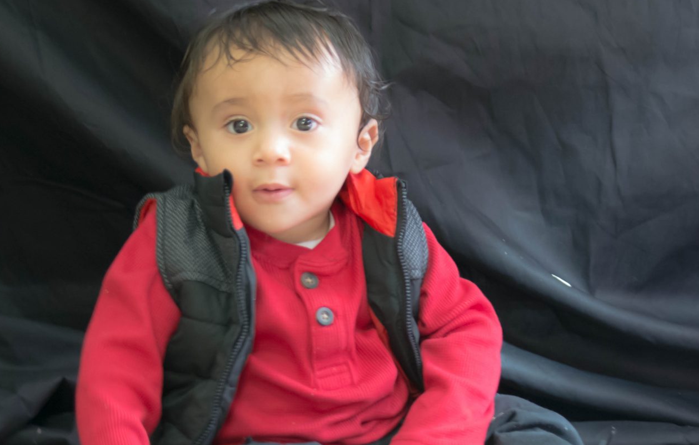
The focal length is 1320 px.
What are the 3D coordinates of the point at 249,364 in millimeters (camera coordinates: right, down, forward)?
(-111, 159, 1495)

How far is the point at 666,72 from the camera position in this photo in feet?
6.36

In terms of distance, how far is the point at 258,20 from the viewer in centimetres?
153

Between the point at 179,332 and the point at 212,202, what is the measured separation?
15 cm

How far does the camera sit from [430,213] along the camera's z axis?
1.91 meters

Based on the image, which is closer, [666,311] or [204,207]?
[204,207]

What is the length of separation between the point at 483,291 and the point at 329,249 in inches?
18.7

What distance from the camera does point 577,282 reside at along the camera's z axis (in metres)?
1.97

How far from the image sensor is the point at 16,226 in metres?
2.00

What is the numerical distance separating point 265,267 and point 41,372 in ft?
1.65

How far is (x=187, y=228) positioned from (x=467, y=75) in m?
0.61

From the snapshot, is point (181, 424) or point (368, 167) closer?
point (181, 424)

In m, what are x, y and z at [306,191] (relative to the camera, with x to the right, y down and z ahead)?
(-0.05, -0.03, 1.49)

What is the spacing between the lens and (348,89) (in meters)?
1.54

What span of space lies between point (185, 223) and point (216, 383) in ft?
0.60

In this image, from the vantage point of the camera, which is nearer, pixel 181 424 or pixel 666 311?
pixel 181 424

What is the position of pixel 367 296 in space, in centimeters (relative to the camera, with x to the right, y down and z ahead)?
(2, 9, 154)

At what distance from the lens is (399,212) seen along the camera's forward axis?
1.56 meters

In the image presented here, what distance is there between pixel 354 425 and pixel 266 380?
114 mm

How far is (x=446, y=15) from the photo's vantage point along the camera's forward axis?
6.30ft

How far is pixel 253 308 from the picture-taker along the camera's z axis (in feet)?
4.80
